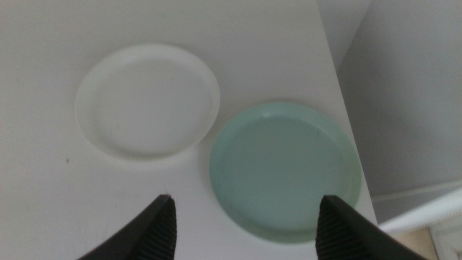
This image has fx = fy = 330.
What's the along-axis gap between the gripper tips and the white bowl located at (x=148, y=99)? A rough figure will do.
about 34 cm
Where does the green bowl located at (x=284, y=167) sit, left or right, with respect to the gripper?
right
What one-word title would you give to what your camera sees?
Dishes
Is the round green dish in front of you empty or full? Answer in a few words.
It's empty.
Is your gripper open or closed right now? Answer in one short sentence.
My gripper is open.
